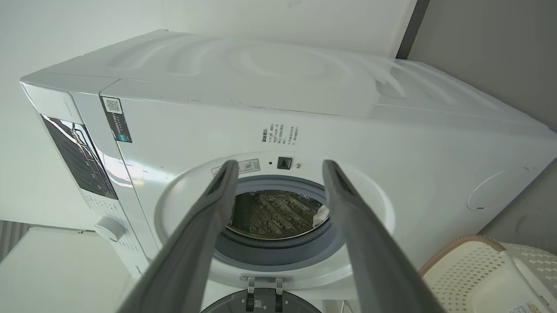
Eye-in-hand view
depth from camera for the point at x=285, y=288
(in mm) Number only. 582
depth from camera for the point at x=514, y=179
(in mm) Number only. 353
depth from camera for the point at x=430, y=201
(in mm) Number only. 378
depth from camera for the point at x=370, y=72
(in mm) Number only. 503
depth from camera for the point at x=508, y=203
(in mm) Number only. 393
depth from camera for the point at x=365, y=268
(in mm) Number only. 63
